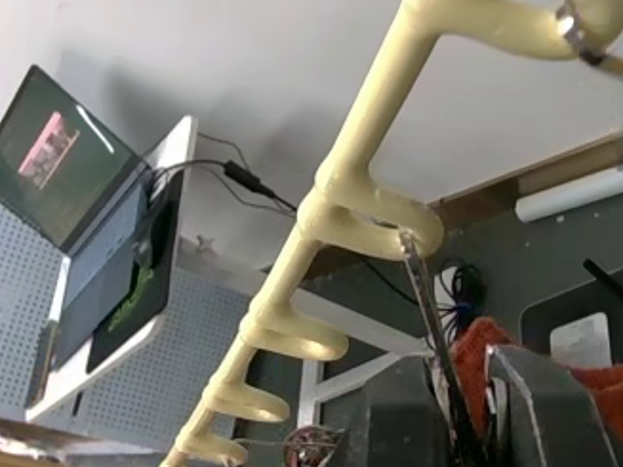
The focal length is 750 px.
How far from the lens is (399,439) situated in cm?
7.2

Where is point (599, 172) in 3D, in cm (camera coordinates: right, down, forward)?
(46.2, -9.8, 116.5)

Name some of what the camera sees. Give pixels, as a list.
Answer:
- clip (452, 391)

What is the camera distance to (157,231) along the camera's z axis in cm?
112.6

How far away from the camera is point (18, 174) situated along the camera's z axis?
139.9cm

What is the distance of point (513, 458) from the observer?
7.8 cm

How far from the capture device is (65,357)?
1.300 metres

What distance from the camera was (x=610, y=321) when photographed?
100.4cm

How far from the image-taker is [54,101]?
1.295m

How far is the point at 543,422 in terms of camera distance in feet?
0.242
